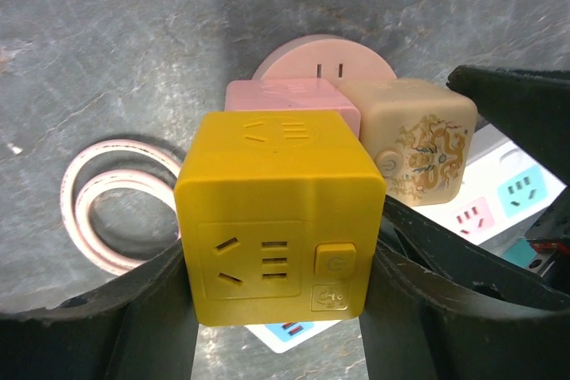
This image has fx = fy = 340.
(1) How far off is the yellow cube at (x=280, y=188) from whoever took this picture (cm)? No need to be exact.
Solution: Roughly 9 centimetres from the viewpoint.
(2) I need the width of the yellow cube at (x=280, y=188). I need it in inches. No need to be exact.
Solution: Somewhere near 2 inches.
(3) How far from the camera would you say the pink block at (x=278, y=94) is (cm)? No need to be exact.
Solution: About 17 centimetres from the camera.
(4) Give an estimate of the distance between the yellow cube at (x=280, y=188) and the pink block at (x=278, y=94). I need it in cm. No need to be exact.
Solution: Close to 9 centimetres.
